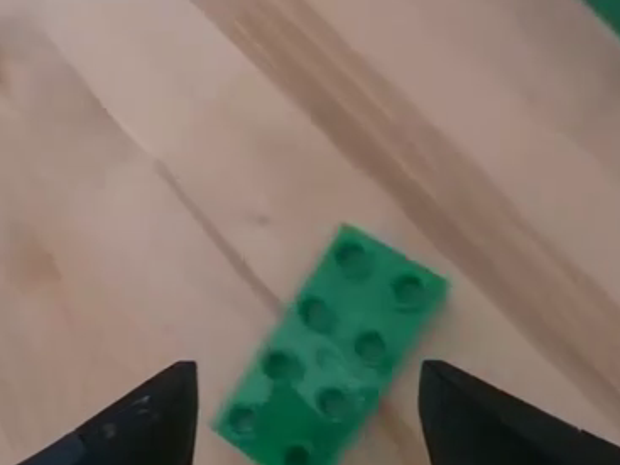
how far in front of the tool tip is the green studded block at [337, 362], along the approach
Approx. 0.9 in
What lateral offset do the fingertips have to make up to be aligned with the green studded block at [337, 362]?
Right: 0.3 in
